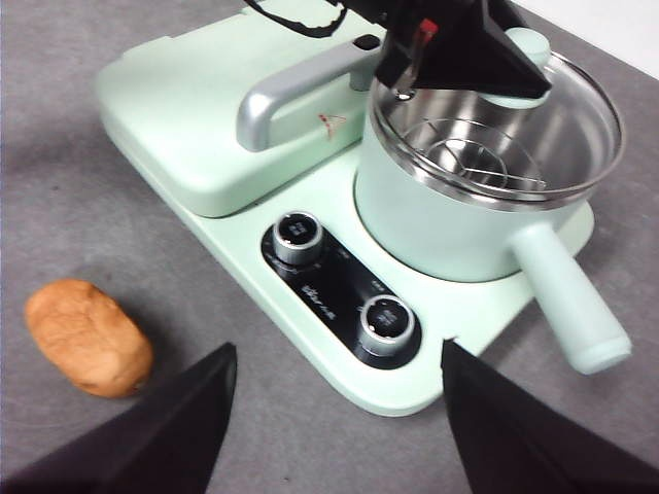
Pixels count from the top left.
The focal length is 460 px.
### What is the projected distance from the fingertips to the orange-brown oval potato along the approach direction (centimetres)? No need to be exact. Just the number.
15

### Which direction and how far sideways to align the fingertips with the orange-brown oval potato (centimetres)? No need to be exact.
left 16

